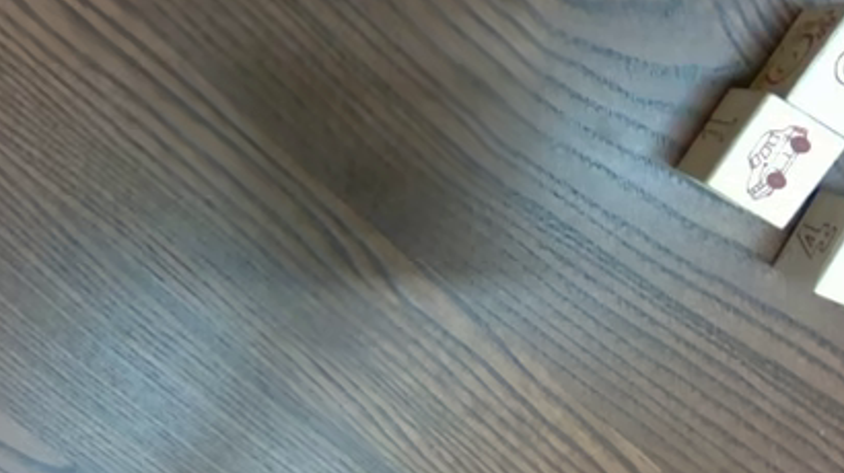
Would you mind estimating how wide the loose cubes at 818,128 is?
approximately 3.9 centimeters

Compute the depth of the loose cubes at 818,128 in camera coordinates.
approximately 19.3 centimeters

